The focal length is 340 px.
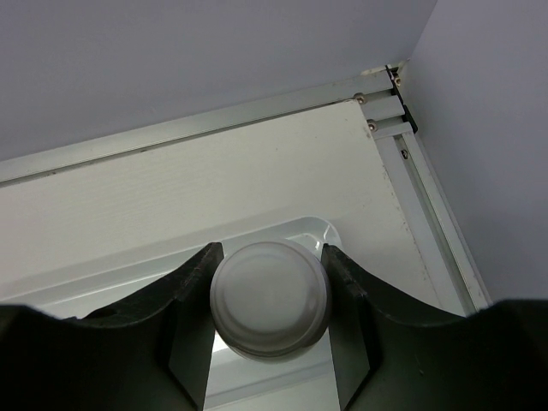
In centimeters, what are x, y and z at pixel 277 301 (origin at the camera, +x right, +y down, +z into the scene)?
(0.2, 2.8, 9.7)

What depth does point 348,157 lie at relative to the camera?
278 millimetres

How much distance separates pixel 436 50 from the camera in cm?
27.5

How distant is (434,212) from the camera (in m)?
0.28

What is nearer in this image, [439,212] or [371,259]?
[371,259]

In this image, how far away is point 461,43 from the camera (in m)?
0.24

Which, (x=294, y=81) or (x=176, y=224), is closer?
(x=176, y=224)

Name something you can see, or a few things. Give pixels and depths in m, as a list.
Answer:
- metal rail [419,189]: 0.290 m
- white tray [317,232]: 0.247 m

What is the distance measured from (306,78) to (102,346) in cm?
30.0

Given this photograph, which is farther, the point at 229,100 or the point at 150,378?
the point at 229,100

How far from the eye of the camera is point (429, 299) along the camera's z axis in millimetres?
243

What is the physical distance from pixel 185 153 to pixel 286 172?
3.41 inches

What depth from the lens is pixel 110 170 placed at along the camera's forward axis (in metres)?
0.28

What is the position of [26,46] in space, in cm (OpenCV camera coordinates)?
(-15.5, -10.0, 21.1)

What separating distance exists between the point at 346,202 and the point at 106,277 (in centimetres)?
18.6

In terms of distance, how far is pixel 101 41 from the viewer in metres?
0.22

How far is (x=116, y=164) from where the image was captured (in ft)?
0.93

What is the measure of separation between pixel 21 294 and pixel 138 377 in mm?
241
